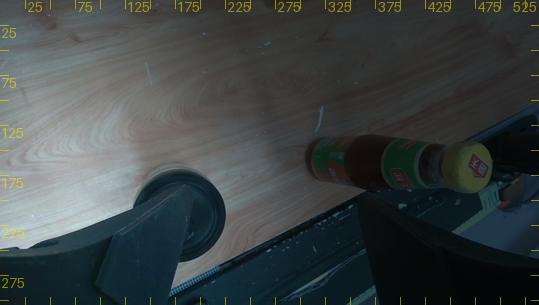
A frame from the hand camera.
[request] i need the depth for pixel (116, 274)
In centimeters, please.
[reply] 8.1
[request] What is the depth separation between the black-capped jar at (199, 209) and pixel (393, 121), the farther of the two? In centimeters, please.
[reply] 19.7
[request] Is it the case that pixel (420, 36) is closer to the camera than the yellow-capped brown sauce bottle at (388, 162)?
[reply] No
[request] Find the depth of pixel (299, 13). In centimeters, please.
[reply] 34.2
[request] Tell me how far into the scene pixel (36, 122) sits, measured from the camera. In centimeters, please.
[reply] 25.5
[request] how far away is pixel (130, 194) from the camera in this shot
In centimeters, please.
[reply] 28.2
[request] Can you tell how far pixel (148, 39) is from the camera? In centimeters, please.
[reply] 28.6
